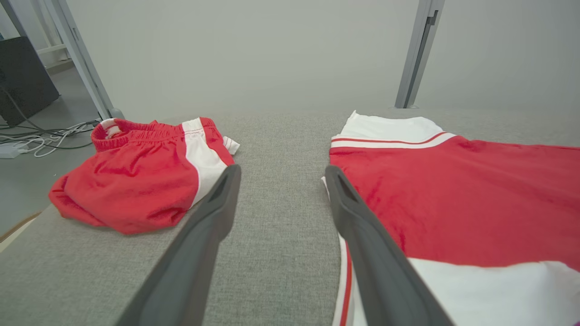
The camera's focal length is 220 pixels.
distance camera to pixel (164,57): 66.5 cm.
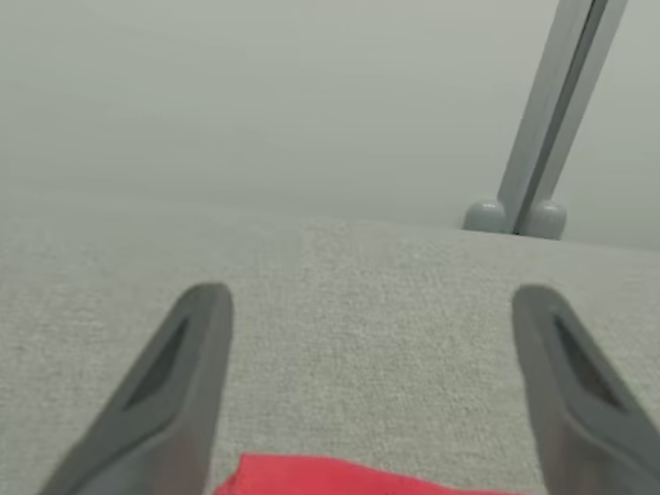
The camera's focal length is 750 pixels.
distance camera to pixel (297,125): 68.9 cm.
